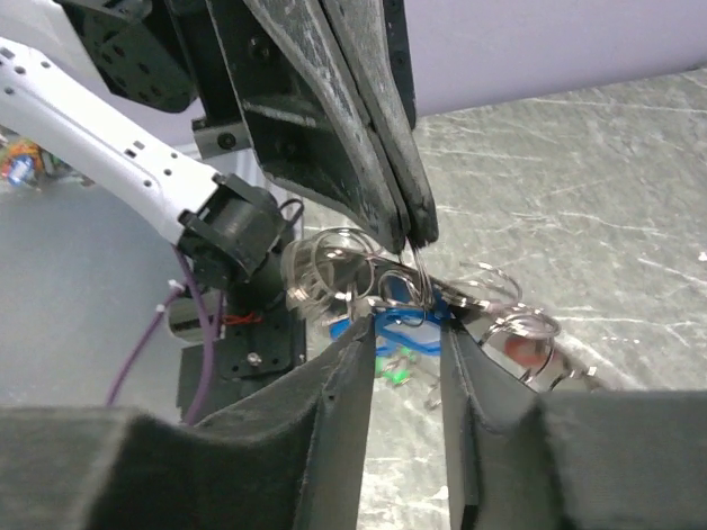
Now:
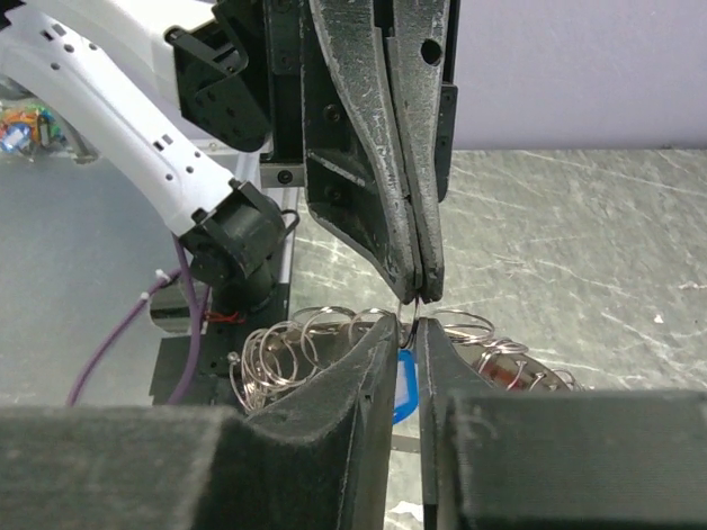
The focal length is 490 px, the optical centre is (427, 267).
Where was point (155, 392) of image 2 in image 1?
[182, 403]
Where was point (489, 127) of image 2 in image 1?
[493, 79]
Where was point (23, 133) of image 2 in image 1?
[26, 164]
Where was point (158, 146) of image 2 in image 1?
[130, 154]
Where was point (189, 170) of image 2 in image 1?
[167, 173]
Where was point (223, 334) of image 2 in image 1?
[242, 336]
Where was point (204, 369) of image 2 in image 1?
[225, 374]
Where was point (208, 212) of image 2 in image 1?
[196, 212]
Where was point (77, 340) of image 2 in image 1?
[102, 361]
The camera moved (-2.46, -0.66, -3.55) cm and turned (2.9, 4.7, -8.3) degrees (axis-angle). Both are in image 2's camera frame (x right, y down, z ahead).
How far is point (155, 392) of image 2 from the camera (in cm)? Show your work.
In image 1: (182, 403)
Lens distortion: small
Without the rotation = (182, 403) rotated by (-2.9, -4.7, 8.3) degrees = (105, 395)
Disparity in x = 105 − 155 = -50 px
Pixels from centre = 105 − 427 = -322 px
Depth = (focal length × move right − pixels from centre × move ahead) ÷ disparity = (490 × (-2.46) − (-322) × (-3.55)) ÷ (-50) = (-1205.4 − 1143.1) ÷ (-50) = -2348.5 ÷ (-50) = 47.0 cm
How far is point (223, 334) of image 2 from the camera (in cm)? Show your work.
In image 1: (242, 336)
Lens distortion: small
Without the rotation = (242, 336) rotated by (-2.9, -4.7, 8.3) degrees = (183, 333)
Disparity in x = 183 − 223 = -40 px
Pixels from centre = 183 − 427 = -244 px
Depth = (focal length × move right − pixels from centre × move ahead) ÷ disparity = (490 × (-2.46) − (-244) × (-3.55)) ÷ (-40) = (-1205.4 − 866.2) ÷ (-40) = -2071.6 ÷ (-40) = 51.8 cm
